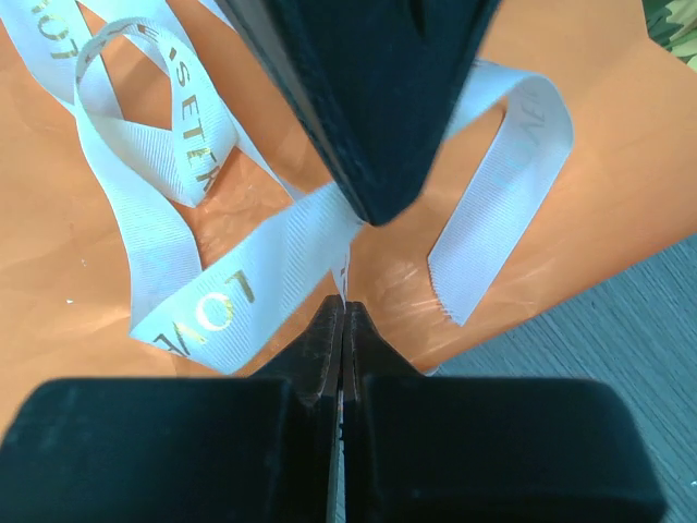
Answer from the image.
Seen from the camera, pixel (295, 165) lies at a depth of 16.0 cm.
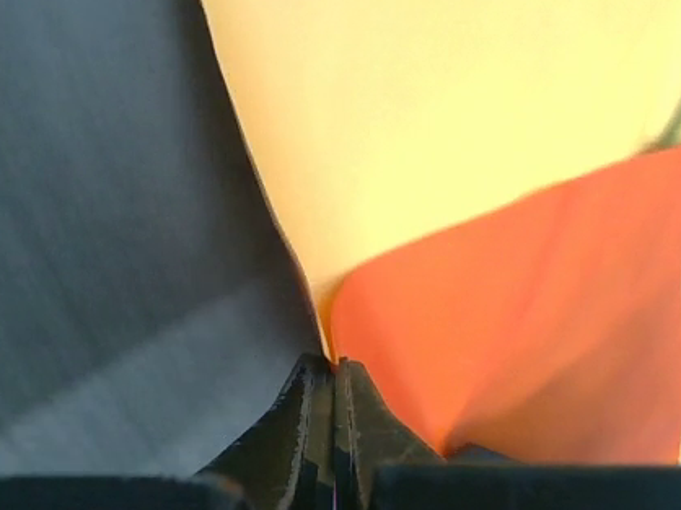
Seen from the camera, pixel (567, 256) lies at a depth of 27.7 cm.
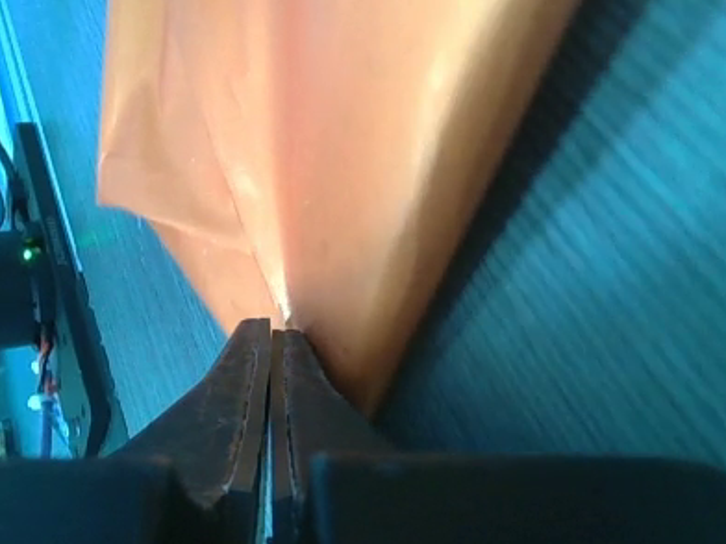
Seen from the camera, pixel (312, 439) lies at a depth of 8.7 cm.
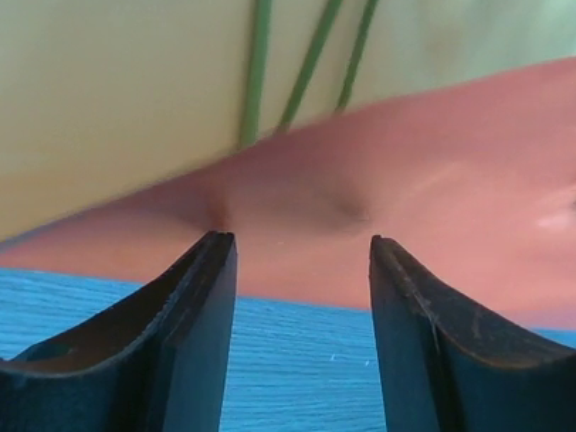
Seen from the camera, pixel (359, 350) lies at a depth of 31.1 cm.
